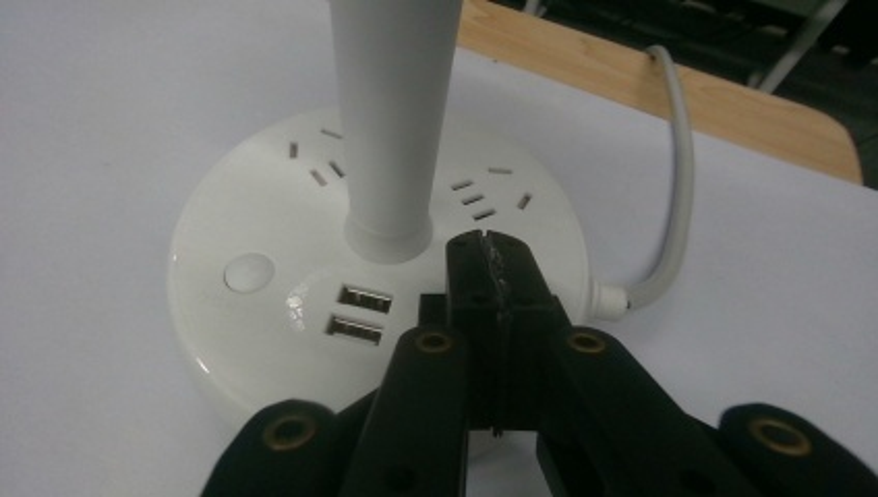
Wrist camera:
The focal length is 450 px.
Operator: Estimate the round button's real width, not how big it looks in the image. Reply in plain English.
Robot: That'd be about 12 mm.
